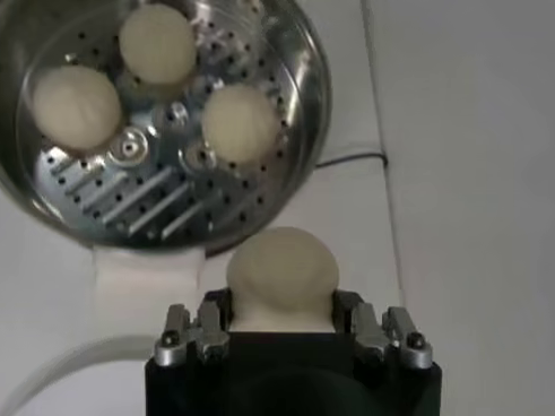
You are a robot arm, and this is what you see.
Depth reading at the steamer at (67, 192)?
A) 8 inches B) 4 inches C) 23 inches D) 13 inches
D)
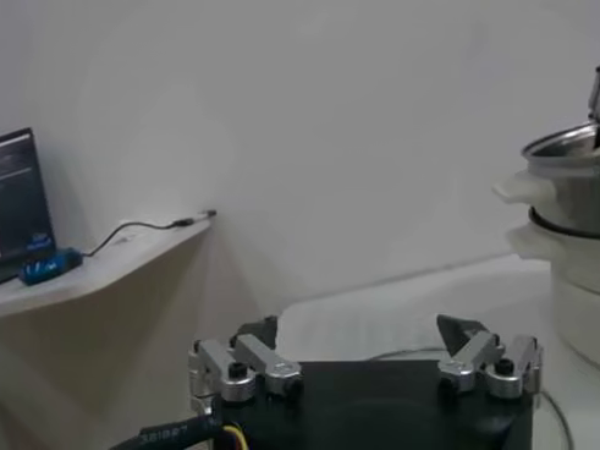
Depth reading at the surface at (411, 51)?
A) 26 inches B) 53 inches
A)
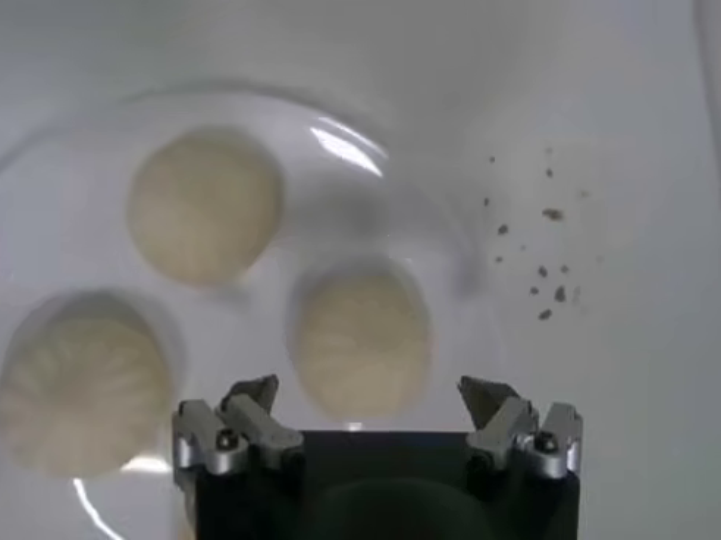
Depth reading at the baozi at (360, 342)?
A) 11 inches B) 21 inches C) 6 inches D) 3 inches
A)
